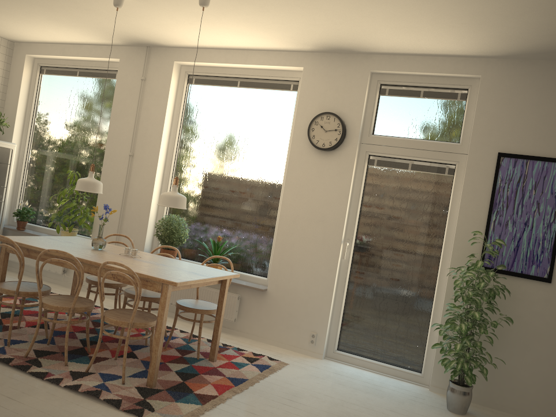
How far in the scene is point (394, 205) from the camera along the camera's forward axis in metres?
4.74

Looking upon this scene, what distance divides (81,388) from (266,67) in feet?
11.4

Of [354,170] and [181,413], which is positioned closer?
[181,413]

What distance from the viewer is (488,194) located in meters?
4.31

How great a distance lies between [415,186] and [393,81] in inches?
39.4

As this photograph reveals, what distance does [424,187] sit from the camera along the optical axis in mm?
4637

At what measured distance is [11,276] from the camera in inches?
242

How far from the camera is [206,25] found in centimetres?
474

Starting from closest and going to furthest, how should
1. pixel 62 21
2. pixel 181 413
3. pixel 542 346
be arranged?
pixel 181 413
pixel 542 346
pixel 62 21

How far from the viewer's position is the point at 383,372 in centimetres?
466

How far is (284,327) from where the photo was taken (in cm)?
498

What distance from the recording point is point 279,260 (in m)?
5.04

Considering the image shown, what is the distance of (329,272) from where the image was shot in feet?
15.9

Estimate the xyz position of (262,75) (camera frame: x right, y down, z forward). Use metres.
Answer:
(-0.16, -1.40, 5.39)

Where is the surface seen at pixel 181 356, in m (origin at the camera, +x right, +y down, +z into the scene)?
(-0.80, 1.22, 4.25)

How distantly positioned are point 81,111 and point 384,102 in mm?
3808

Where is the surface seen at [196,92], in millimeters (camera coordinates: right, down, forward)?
(-920, -1306, 5747)

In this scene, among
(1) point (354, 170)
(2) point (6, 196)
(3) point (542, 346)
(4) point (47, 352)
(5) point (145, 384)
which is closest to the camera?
(5) point (145, 384)

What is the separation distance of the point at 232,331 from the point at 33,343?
2029mm

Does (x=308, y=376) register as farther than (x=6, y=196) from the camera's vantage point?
No

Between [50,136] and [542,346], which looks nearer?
[542,346]

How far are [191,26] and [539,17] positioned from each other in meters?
2.96

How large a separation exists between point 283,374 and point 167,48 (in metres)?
3.72
